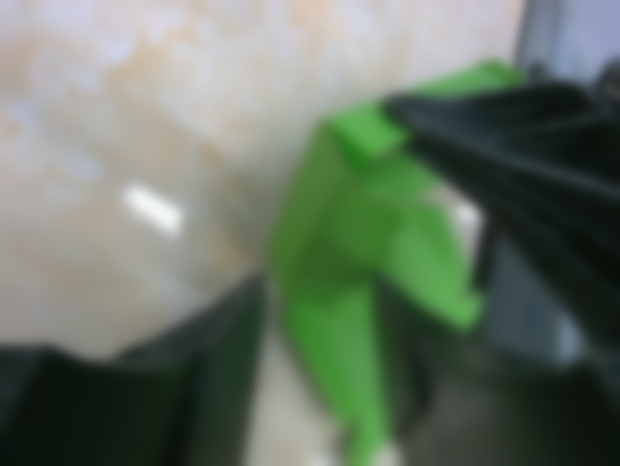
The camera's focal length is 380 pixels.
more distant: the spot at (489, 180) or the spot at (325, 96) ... The spot at (325, 96).
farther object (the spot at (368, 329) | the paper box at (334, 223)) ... The spot at (368, 329).
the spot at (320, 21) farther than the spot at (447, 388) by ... 185 mm.
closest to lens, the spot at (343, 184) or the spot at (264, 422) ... The spot at (343, 184).
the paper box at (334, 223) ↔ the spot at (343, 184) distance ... 15 mm.
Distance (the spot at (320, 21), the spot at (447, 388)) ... 248 mm.
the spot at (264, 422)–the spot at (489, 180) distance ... 140 mm.
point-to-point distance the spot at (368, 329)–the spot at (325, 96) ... 143 mm.
